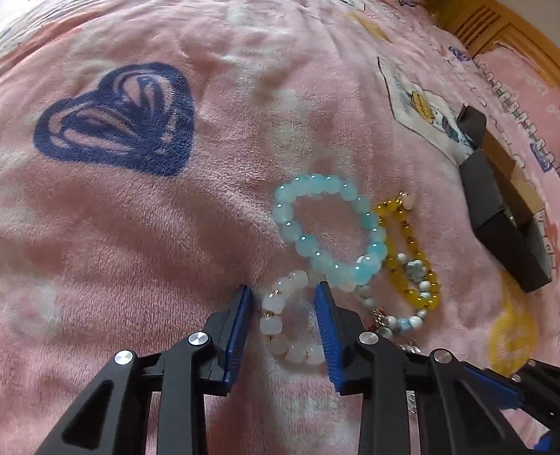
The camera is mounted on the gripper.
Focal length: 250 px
Checking: how far is point <143, 179> from point <254, 195>? (Unit: millimeters)
~60 mm
Checking: how far is point <185, 327> from point <375, 277>? (Unit: millimeters)
~103 mm
Checking: how far is point <480, 329> from point <211, 57>? (Unit: millimeters)
~310 mm
farther from camera: point <415, 129> than point <480, 329>?
yes
Distance of point <375, 277> from the lens? (Unit: millimeters)
~135 mm
Which is further into the scene, point <211, 57> or point <143, 179>?
point <211, 57>
Point <185, 327> is how far from the camera? (Unit: millimeters)
~93 mm
